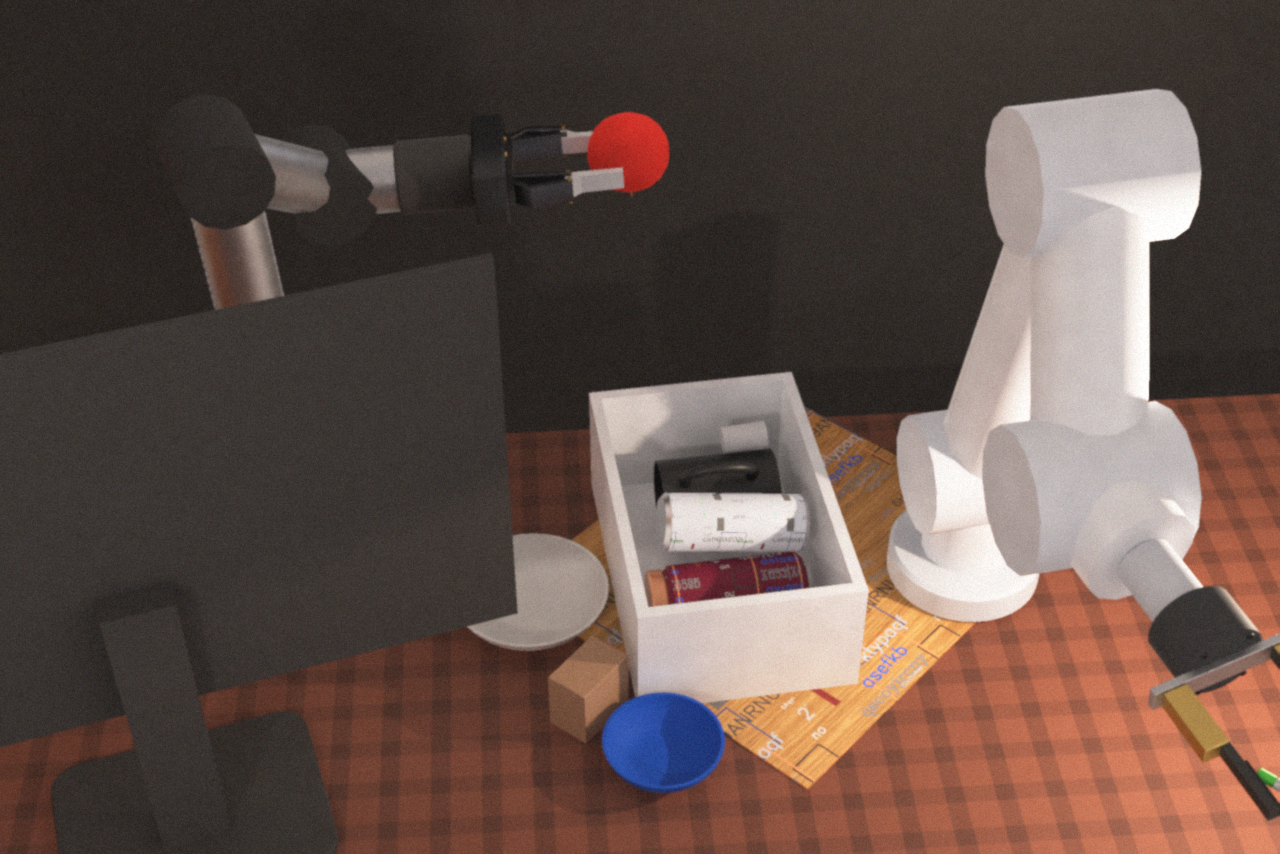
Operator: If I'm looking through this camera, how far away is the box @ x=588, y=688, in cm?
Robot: 155 cm.
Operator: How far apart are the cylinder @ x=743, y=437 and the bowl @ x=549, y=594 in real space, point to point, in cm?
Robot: 24 cm.
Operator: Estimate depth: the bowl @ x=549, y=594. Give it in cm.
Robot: 171 cm.
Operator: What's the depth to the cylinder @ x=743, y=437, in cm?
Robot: 174 cm.
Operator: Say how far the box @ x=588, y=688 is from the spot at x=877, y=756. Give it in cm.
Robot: 26 cm.
